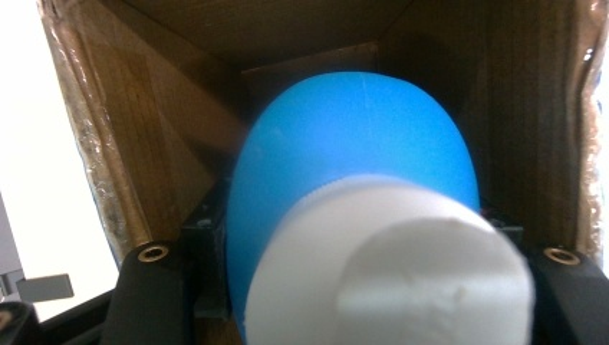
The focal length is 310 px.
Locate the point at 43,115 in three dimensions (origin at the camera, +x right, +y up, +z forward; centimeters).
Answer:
(-20.3, 4.4, 24.1)

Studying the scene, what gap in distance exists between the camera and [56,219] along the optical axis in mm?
255

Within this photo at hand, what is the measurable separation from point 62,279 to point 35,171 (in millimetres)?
94

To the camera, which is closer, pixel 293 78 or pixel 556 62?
pixel 556 62

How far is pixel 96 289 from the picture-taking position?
0.264 metres

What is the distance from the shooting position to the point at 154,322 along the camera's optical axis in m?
0.060

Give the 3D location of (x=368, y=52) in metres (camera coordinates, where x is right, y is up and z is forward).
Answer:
(0.044, 0.081, 0.209)

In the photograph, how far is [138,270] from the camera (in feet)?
0.230

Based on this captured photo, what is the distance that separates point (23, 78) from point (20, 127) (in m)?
0.038

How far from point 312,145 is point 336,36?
0.122m

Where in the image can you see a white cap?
(359, 194)

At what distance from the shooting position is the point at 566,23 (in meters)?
0.067

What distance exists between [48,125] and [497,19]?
0.299 meters

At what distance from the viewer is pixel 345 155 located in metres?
0.077

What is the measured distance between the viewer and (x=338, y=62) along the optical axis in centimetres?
21.1

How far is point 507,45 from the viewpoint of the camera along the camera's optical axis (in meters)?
0.085

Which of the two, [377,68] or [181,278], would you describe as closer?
[181,278]

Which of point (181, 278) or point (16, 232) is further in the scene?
point (16, 232)
